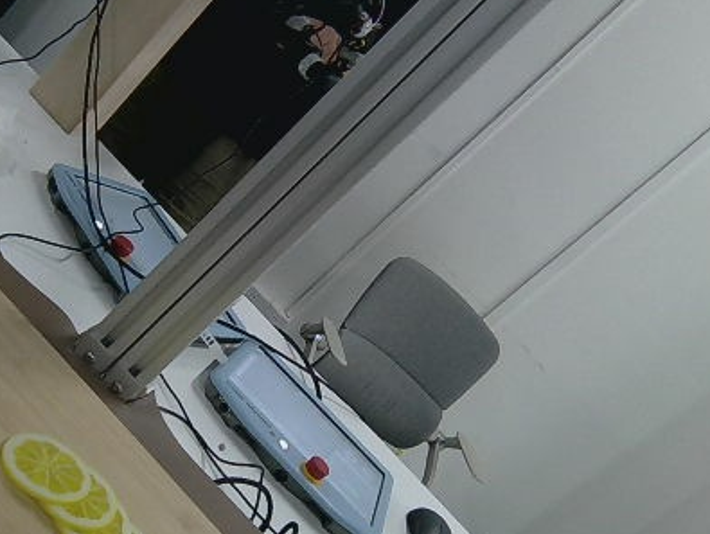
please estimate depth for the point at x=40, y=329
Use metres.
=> 0.623 m
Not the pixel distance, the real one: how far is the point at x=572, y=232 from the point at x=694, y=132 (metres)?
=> 0.412 m
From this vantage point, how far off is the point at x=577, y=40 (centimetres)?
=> 238.9 cm
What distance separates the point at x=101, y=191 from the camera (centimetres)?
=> 112.9 cm
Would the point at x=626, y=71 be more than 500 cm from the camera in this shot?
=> no
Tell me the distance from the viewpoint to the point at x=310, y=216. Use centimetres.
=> 60.8 cm
